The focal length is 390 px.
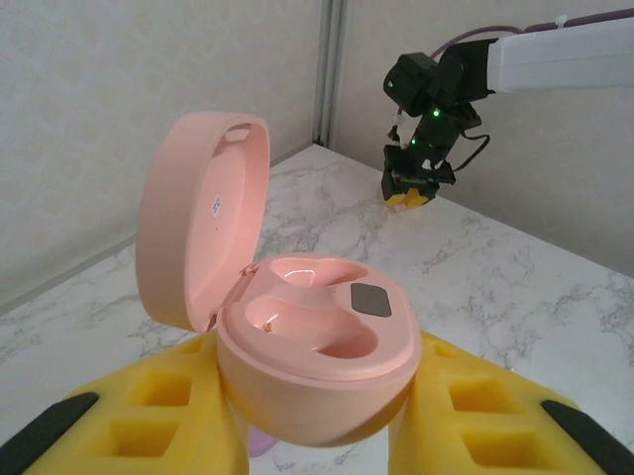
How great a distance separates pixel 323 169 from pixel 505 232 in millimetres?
337

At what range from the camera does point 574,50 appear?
1.185 feet

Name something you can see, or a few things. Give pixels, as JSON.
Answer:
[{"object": "charging case", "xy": [317, 346]}, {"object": "lid", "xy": [203, 223]}]

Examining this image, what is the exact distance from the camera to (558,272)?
56.7cm

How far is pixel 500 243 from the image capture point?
609mm

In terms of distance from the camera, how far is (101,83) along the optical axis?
440 millimetres

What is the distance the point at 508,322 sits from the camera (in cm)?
48.6

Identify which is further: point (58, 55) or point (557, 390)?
point (557, 390)

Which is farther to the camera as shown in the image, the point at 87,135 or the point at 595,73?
the point at 87,135

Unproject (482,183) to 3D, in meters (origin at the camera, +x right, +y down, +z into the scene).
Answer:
(0.312, -0.099, 0.715)

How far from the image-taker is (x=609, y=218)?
0.615 meters

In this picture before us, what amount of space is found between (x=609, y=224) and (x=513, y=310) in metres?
0.271

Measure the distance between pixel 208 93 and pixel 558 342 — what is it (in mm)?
578

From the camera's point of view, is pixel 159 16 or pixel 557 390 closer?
pixel 557 390

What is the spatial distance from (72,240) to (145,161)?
14.0 cm

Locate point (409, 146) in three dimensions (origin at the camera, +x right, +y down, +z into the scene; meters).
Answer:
(0.138, -0.131, 0.562)

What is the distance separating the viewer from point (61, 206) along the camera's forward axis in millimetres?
468

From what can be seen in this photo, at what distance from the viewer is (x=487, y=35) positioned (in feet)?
1.948
